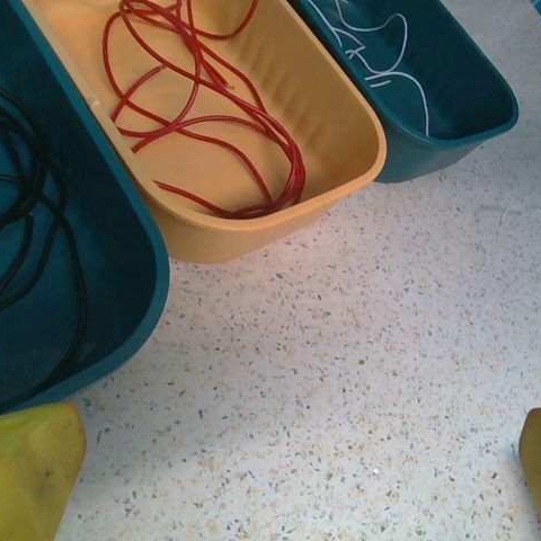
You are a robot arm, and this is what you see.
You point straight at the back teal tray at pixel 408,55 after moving 0.103 m to the right and 0.066 m up.
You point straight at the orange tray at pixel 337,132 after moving 0.024 m to the right and 0.020 m up.
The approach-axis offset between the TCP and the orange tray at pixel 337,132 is 0.247 m.
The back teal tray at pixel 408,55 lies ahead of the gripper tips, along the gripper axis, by 0.410 m.
